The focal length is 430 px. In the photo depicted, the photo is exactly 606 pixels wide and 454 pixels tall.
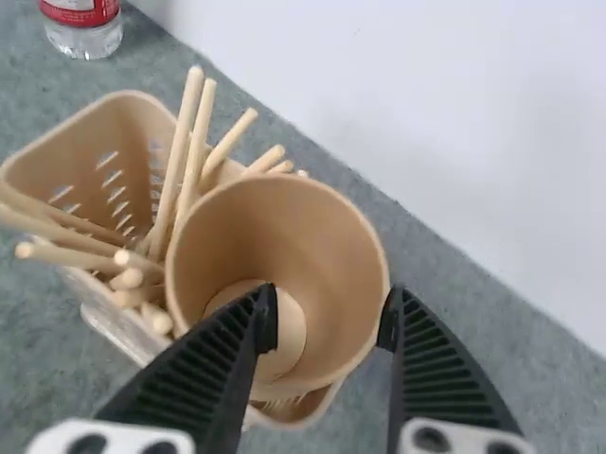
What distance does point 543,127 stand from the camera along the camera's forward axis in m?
0.29

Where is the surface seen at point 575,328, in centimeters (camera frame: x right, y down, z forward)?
(24.8, 9.6, 38.7)

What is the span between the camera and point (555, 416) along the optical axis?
35.2cm

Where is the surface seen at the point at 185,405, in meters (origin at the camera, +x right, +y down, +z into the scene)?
(-0.022, 0.036, 0.085)

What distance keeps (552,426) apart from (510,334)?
7.6cm

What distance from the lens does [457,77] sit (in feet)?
0.99

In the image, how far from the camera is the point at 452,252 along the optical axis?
40.3 centimetres

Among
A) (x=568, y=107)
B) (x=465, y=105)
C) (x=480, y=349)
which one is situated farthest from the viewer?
(x=480, y=349)

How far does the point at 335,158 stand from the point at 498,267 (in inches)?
7.16

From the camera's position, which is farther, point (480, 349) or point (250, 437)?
point (480, 349)

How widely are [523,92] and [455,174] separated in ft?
0.29

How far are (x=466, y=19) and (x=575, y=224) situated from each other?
0.561 feet

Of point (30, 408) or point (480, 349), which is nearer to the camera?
point (30, 408)

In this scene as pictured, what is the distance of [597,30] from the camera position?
0.24 m

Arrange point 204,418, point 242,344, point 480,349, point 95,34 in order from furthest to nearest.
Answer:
point 95,34
point 480,349
point 242,344
point 204,418

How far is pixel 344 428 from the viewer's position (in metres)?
0.30

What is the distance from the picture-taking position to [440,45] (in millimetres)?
292

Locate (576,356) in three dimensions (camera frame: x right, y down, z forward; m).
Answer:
(0.248, 0.120, 0.384)

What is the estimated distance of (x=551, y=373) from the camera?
0.37 metres

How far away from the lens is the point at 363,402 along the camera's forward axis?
31.6 cm

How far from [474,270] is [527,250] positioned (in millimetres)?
52

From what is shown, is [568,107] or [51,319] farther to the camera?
[51,319]

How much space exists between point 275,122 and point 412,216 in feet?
0.54
